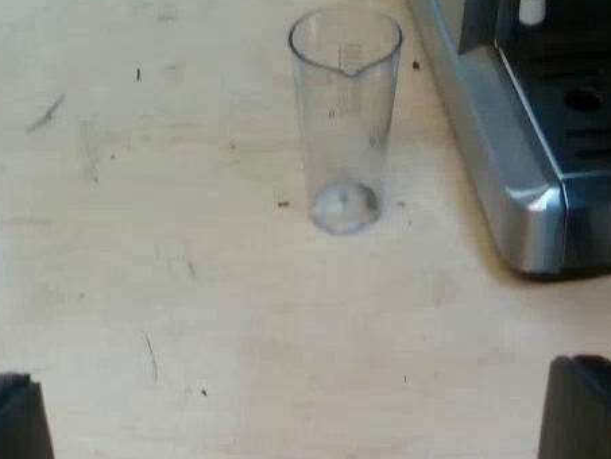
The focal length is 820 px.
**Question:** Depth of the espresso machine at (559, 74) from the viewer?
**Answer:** 0.435 m from the camera.

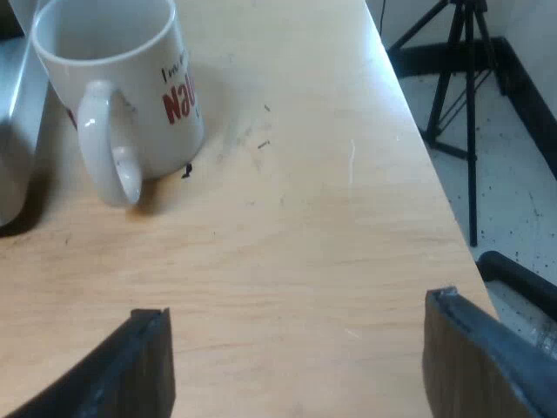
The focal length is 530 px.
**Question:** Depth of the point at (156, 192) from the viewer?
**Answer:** 0.353 m from the camera.

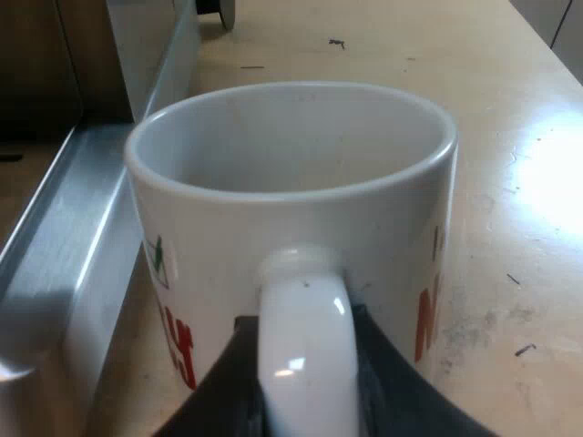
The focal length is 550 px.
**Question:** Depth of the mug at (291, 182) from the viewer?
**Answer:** 0.189 m from the camera.

